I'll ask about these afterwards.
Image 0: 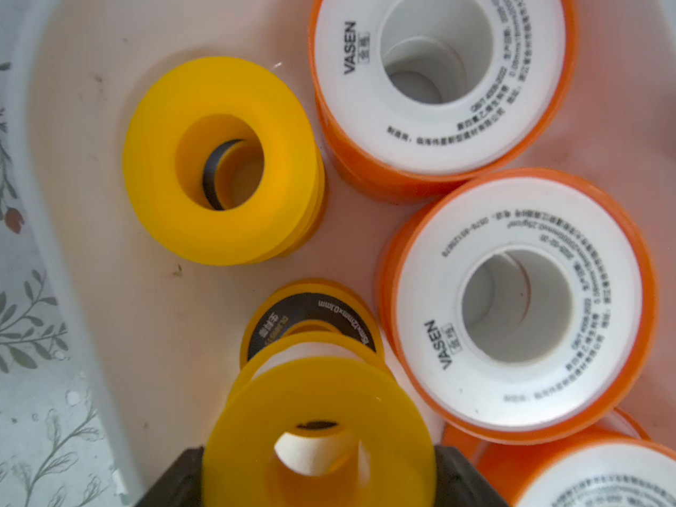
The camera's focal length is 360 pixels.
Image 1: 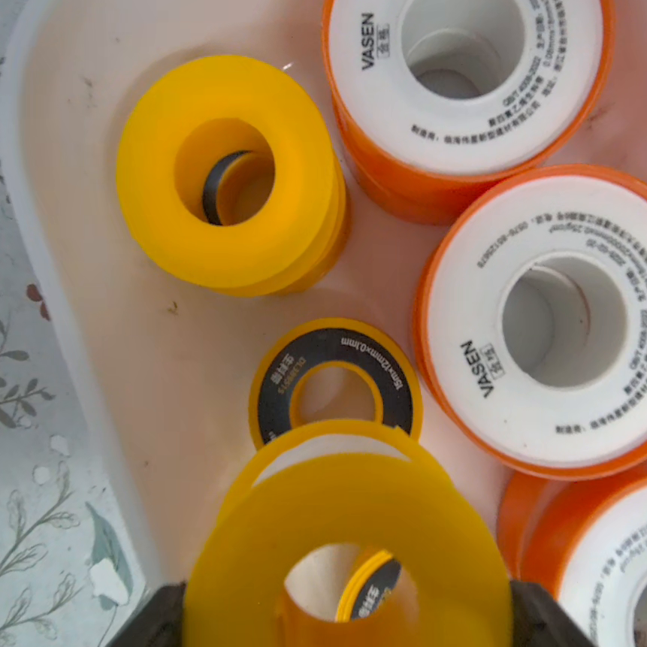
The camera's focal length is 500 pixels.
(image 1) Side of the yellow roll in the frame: left.
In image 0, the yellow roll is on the left.
